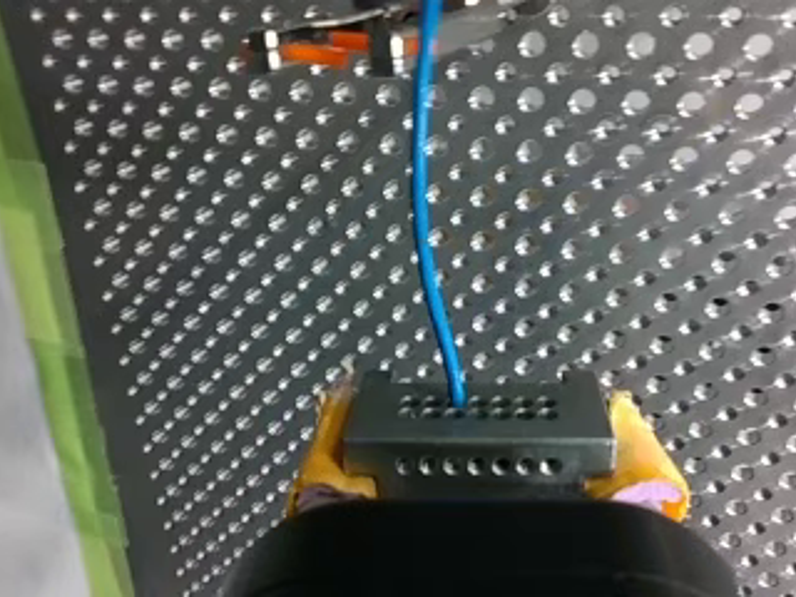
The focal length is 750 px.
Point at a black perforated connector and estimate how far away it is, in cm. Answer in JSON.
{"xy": [478, 414], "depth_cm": 11.7}
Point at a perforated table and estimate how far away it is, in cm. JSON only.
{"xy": [742, 249], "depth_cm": 29.4}
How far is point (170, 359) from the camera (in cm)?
41.4
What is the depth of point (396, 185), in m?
0.329
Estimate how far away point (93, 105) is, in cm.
35.8
